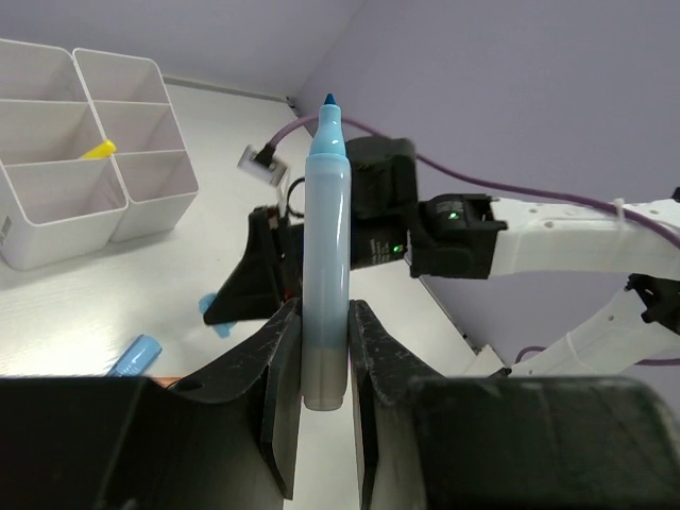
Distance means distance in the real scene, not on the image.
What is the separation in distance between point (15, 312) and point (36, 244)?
61 millimetres

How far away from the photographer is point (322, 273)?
12.6 centimetres

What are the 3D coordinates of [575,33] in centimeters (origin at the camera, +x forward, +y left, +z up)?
(68.0, -38.4, 37.6)

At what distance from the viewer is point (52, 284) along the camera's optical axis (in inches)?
15.30

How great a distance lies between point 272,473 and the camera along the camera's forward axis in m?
0.066

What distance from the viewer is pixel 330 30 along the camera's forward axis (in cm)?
89.4

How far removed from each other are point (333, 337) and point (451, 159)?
0.782m

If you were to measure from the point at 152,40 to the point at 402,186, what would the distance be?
56.0 cm

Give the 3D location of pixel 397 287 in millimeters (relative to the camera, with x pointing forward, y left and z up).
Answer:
(791, -104, -50)

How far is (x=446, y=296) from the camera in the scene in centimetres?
90.2

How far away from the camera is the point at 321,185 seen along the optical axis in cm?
12.9

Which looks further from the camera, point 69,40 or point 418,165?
point 418,165

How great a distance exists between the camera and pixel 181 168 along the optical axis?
493 millimetres

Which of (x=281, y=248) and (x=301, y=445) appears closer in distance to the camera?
(x=301, y=445)

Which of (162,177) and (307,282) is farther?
(162,177)

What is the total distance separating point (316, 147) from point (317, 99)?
92.9 cm

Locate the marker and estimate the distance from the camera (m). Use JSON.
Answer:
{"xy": [324, 255], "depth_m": 0.127}

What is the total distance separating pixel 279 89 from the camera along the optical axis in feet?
3.160
